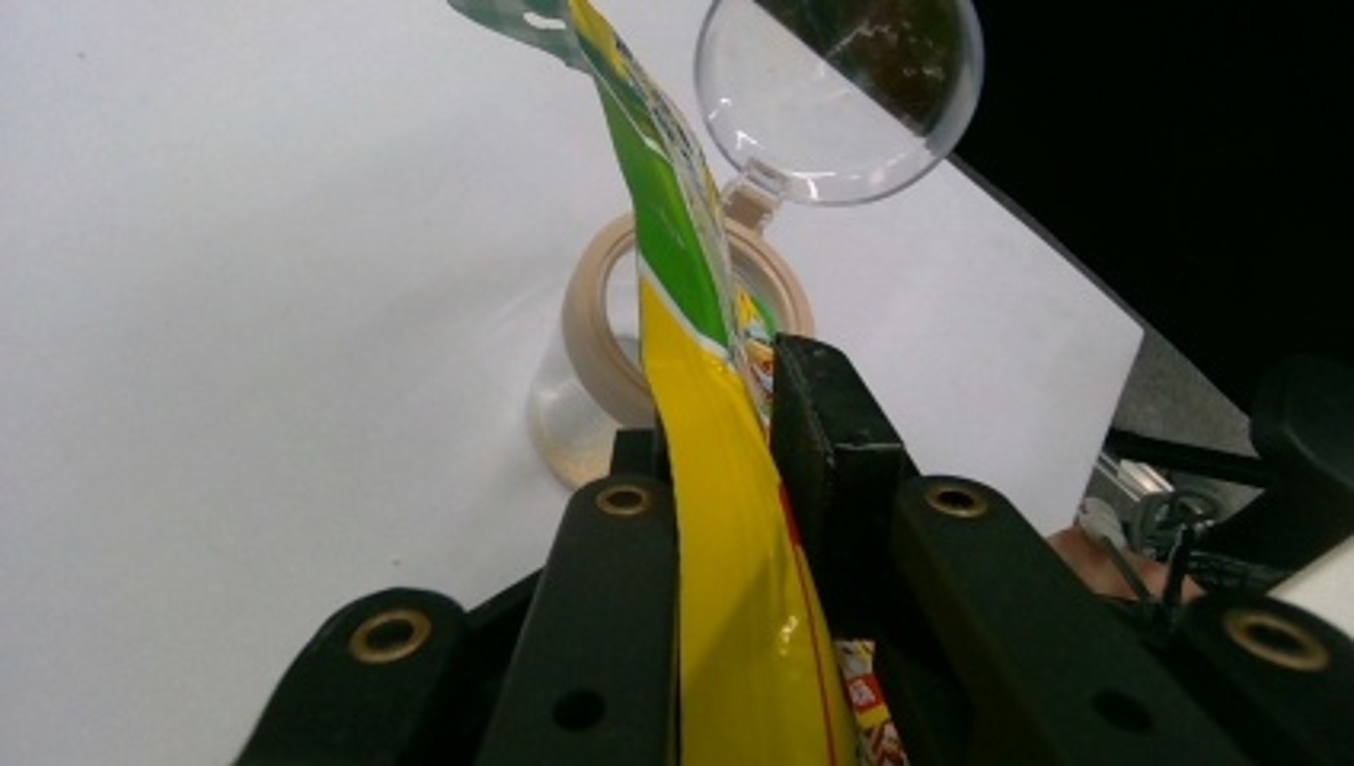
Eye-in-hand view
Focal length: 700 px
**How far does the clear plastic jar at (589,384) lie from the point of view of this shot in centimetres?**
20.9 cm

